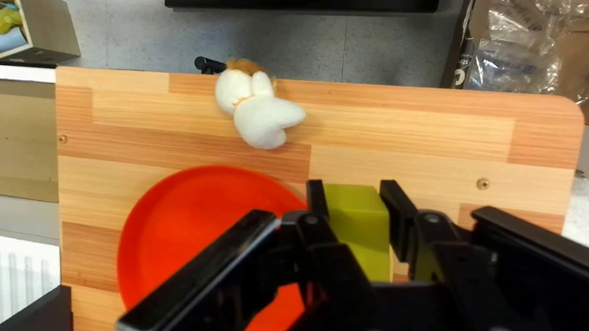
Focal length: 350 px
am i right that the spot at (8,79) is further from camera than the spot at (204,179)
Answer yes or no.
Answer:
yes
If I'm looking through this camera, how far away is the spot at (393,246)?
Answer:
about 152 millimetres
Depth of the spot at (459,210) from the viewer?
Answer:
about 258 millimetres
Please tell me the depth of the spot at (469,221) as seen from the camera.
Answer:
about 258 millimetres
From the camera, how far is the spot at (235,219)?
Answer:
about 291 millimetres
